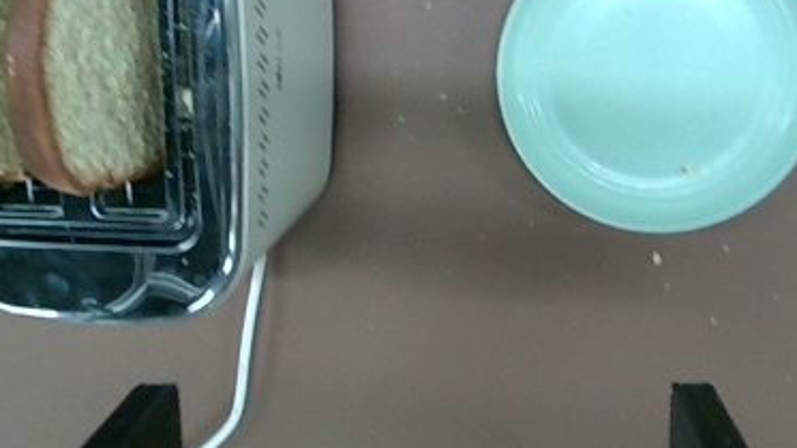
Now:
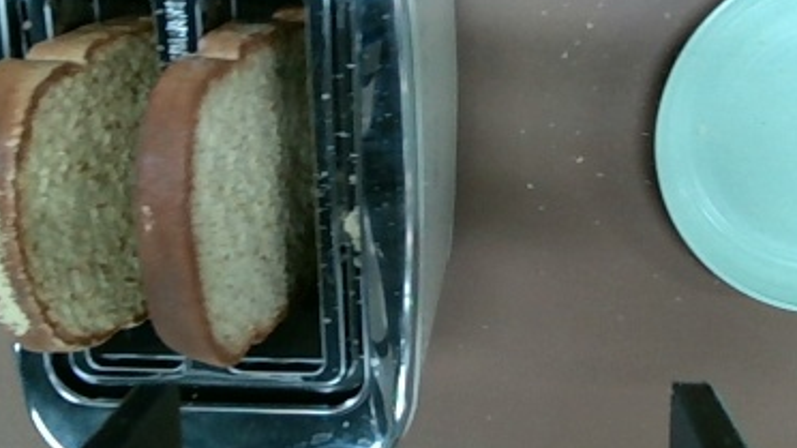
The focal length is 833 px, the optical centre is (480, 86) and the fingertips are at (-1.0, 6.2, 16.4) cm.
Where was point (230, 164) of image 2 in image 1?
[85, 37]
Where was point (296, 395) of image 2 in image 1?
[147, 238]
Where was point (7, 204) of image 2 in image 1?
out of view
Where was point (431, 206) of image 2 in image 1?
[273, 99]
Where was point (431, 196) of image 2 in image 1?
[273, 90]
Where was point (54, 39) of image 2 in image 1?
out of view
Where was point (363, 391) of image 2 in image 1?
[198, 235]
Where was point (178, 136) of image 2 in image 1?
[34, 4]
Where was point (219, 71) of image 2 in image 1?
out of view
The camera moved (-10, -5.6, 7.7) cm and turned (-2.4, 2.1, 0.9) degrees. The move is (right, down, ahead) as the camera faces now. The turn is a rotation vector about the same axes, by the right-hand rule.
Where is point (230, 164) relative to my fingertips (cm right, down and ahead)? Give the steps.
Match in image 1: (85, 37)
Lens distortion: small
With the camera's turn undone = (85, 37) rotated by (2.4, -2.1, -0.9) degrees = (45, 7)
Parallax in x = 45 − 230 = -185 px
Pixels from centre = 45 − 480 = -435 px
Depth = (focal length × move right − pixels from centre × move ahead) / parallax = (833 × (-10) − (-435) × 7.7) / (-185) = (-8330 − (-3349.5)) / (-185) = -4980.5 / (-185) = 26.9 cm
Right of the camera = (x − centre x) × depth / focal length = (230 − 480) × 26.9 / 833 = -8.1 cm
Down from the camera = (y − centre y) × depth / focal length = (164 − 86) × 26.9 / 833 = 2.5 cm
Offset = (right, down, depth) − fingertips = (-8.1, 2.5, 26.9) − (-1.0, 6.2, 16.4) = (-7.1, -3.7, 10.5) cm
Is that point where the fingertips would close? no
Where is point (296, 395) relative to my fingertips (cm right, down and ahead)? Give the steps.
Match in image 1: (147, 238)
Lens distortion: small
With the camera's turn undone = (147, 238) rotated by (2.4, -2.1, -0.9) degrees = (116, 210)
Parallax in y = 210 − 395 = -185 px
Pixels from centre = 210 − 86 = 124 px
Depth = (focal length × move down − pixels from centre × move ahead) / parallax = (833 × (-5.6) − 124 × 7.7) / (-185) = (-4664.8 − 954.8) / (-185) = -5619.6 / (-185) = 30.4 cm
Right of the camera = (x − centre x) × depth / focal length = (296 − 480) × 30.4 / 833 = -6.7 cm
Down from the camera = (y − centre y) × depth / focal length = (395 − 86) × 30.4 / 833 = 11.3 cm
Offset = (right, down, depth) − fingertips = (-6.7, 11.3, 30.4) − (-1.0, 6.2, 16.4) = (-5.7, 5.1, 14.0) cm
Is that point where the fingertips would close? no
